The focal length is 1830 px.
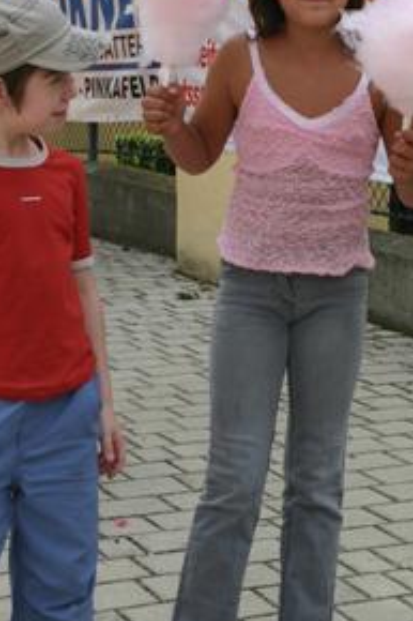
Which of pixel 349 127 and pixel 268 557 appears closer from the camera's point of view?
pixel 349 127

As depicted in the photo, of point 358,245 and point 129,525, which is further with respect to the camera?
point 129,525

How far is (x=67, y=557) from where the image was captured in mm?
3785

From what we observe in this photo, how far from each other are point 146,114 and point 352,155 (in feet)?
1.54

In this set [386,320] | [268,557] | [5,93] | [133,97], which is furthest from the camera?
[133,97]

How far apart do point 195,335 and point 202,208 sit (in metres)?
1.54

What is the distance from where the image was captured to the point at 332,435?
4.23m

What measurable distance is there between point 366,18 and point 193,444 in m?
3.27

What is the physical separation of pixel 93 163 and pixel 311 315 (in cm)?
846

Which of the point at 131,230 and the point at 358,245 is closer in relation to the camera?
the point at 358,245

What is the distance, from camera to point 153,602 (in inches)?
202

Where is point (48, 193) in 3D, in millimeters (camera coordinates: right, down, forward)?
(-321, -236, 3705)

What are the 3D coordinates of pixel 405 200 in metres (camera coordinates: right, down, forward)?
(0.44, -0.24, 4.04)

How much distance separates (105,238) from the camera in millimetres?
12231

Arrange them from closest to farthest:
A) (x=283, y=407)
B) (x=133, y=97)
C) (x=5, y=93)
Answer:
1. (x=5, y=93)
2. (x=283, y=407)
3. (x=133, y=97)

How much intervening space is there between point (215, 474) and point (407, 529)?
1.74 metres

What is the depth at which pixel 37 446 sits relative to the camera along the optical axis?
12.2 feet

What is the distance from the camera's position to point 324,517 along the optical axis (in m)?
4.28

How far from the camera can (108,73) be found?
469 inches

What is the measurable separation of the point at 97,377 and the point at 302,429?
0.60 metres

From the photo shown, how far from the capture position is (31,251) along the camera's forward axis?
3664 mm

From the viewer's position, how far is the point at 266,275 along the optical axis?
13.5 feet

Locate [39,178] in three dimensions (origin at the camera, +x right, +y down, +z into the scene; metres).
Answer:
(-0.34, -0.27, 3.70)
